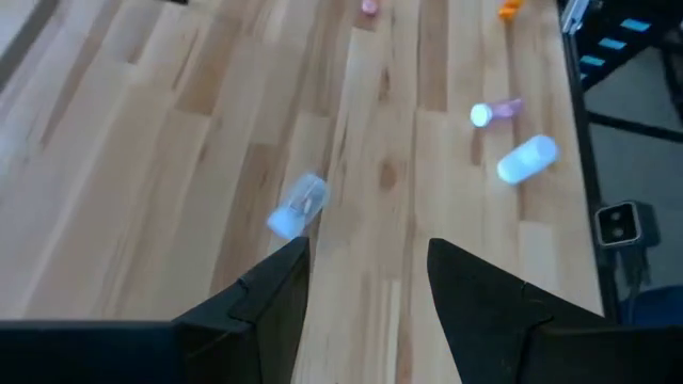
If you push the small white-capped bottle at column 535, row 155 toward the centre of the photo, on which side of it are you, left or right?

right

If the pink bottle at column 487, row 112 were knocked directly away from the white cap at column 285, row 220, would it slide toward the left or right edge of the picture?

right

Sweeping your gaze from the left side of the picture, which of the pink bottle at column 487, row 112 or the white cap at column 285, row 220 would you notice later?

the pink bottle

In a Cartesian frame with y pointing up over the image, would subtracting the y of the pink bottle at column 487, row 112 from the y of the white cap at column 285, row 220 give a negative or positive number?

negative

